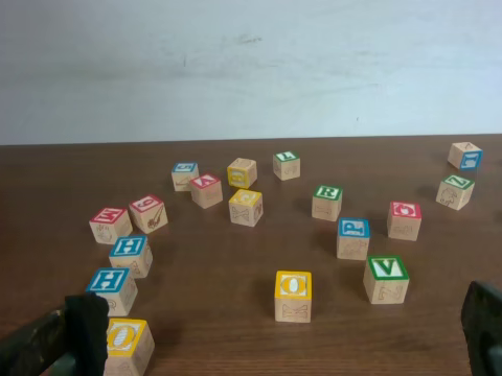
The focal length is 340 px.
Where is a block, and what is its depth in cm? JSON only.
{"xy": [293, 281], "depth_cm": 29.0}
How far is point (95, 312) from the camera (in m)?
0.084
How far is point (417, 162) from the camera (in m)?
0.536
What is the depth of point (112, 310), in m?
0.090
